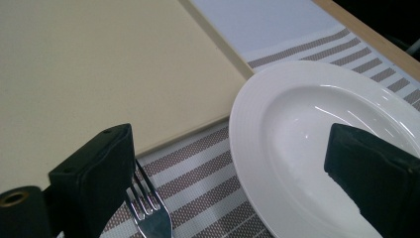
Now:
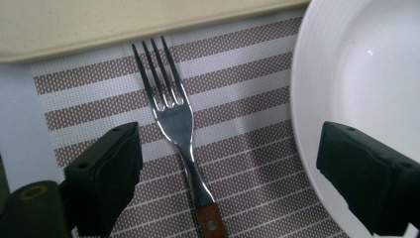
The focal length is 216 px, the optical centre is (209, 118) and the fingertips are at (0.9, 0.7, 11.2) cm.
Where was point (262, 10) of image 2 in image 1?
[204, 126]
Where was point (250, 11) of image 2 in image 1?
[195, 128]
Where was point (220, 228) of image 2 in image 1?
out of view
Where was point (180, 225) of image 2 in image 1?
out of view
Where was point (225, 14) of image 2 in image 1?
[179, 134]
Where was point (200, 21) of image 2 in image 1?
[162, 142]
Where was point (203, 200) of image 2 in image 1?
out of view
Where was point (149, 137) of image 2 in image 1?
out of view
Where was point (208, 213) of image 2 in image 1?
out of view
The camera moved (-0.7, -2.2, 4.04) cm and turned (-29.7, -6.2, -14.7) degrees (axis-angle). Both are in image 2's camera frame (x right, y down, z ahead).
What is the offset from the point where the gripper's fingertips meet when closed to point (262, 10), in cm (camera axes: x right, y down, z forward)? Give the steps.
Match in image 1: (204, 126)
Lens distortion: small
Without the rotation = (204, 126) rotated by (29.7, 6.2, 14.7) degrees = (242, 8)
Disparity in x = 242 - 262 = -20 px
Pixels from centre = 242 - 209 = 33 px
Depth = (focal length * move right - pixels from centre * move ahead) / disparity = (216 * (-0.7) - 33 * 4.04) / (-20) = (-151.2 - 133.32) / (-20) = -284.52 / (-20) = 14.2 cm
Right of the camera = (x - centre x) * depth / focal length = (262 - 209) * 14.2 / 216 = 3.5 cm
Down from the camera = (y - centre y) * depth / focal length = (10 - 118) * 14.2 / 216 = -7.1 cm
Offset = (right, down, depth) - fingertips = (3.5, -7.1, 14.2) - (0.9, 0.7, 11.2) = (2.6, -7.8, 3.0) cm
Between the fingers? no
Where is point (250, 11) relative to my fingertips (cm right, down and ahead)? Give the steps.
Match in image 1: (195, 128)
Lens distortion: small
Without the rotation = (195, 128) rotated by (29.7, 6.2, 14.7) degrees = (232, 8)
Disparity in x = 232 - 250 = -18 px
Pixels from centre = 232 - 209 = 23 px
Depth = (focal length * move right - pixels from centre * move ahead) / disparity = (216 * (-0.7) - 23 * 4.04) / (-18) = (-151.2 - 92.92) / (-18) = -244.12 / (-18) = 13.6 cm
Right of the camera = (x - centre x) * depth / focal length = (250 - 209) * 13.6 / 216 = 2.6 cm
Down from the camera = (y - centre y) * depth / focal length = (11 - 118) * 13.6 / 216 = -6.7 cm
Offset = (right, down, depth) - fingertips = (2.6, -6.7, 13.6) - (0.9, 0.7, 11.2) = (1.7, -7.4, 2.4) cm
Between the fingers? no
